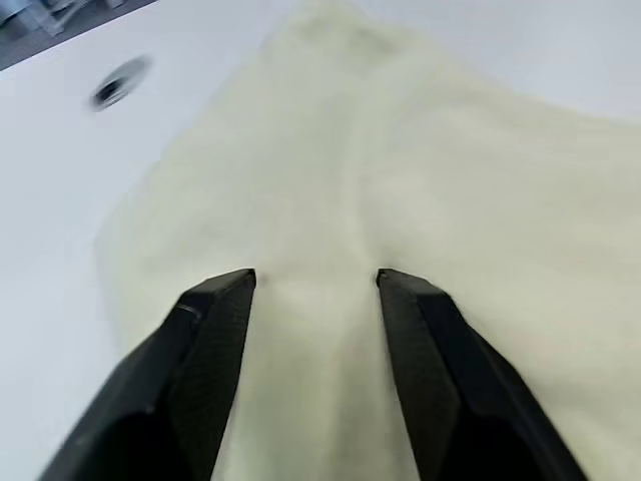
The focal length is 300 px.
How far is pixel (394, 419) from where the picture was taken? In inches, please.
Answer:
Approx. 3.1 inches.
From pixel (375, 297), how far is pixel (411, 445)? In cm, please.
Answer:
Approx. 4.0 centimetres.
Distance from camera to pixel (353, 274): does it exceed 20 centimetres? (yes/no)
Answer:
No.
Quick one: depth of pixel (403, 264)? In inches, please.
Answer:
Approx. 3.8 inches.
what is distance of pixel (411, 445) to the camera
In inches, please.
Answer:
Approx. 2.8 inches.
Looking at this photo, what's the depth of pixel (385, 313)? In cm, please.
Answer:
Approx. 9.0 centimetres.
